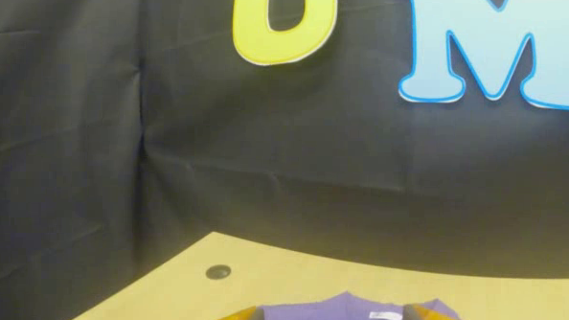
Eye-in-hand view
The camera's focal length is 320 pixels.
Which is further off, the spot at <177, 159> or the spot at <317, 161>?
(a) the spot at <177, 159>
(b) the spot at <317, 161>
Answer:
(a) the spot at <177, 159>
Which one is less deep in the scene, the spot at <333, 54> or the spot at <461, 130>?
(a) the spot at <333, 54>
(b) the spot at <461, 130>
Answer:
(b) the spot at <461, 130>
does the spot at <170, 46> sit closer to the lens than the spot at <163, 240> does
(a) No
(b) Yes
Answer:
(b) Yes
What distance is the spot at <336, 124> from the camera at?
(a) 11.8 inches
(b) 21.7 inches
Answer:
(b) 21.7 inches
